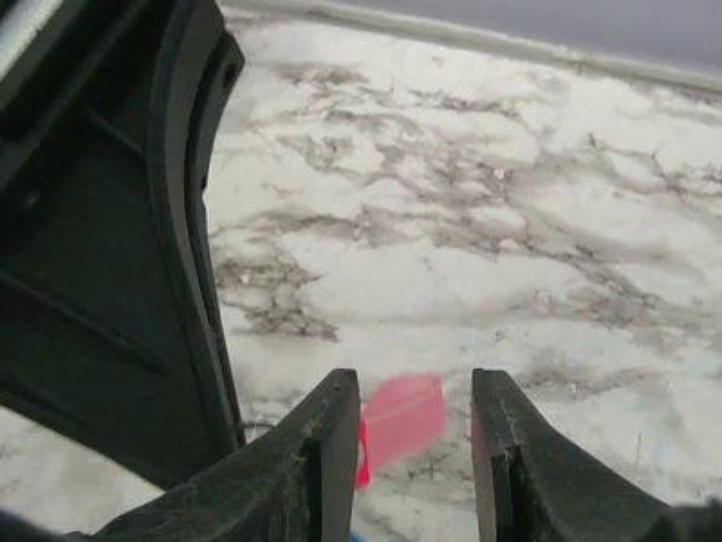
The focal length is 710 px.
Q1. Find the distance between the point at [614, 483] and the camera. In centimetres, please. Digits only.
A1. 8.2

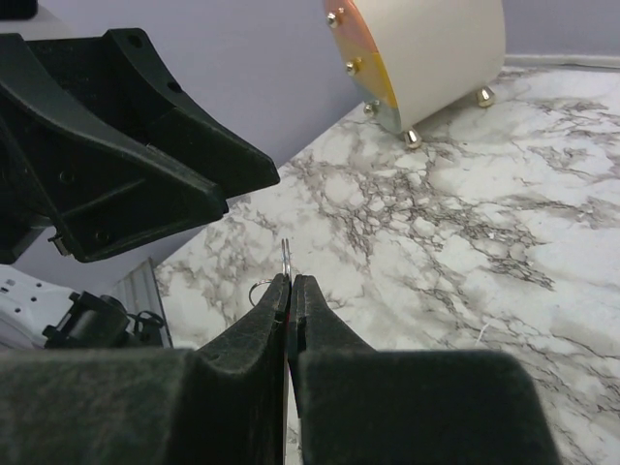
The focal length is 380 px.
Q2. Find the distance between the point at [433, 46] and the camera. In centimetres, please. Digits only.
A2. 48.3

